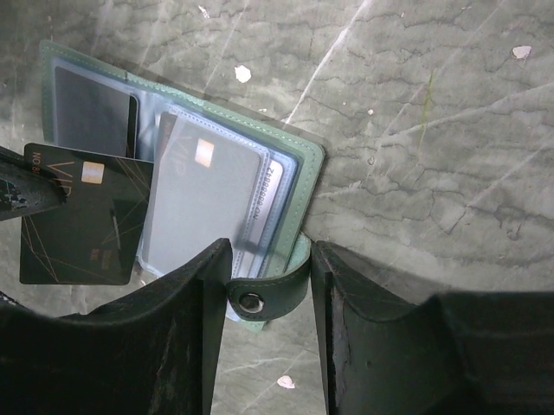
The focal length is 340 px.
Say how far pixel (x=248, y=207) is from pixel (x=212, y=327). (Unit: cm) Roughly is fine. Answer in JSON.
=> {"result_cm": 6}
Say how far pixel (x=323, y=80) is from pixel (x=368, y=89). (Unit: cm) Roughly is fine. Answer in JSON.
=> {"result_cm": 2}
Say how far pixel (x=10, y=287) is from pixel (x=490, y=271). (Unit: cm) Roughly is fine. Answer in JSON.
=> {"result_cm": 35}
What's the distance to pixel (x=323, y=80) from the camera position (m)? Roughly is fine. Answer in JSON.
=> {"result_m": 0.13}
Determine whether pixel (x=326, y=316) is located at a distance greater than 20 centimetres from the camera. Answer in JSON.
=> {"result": false}
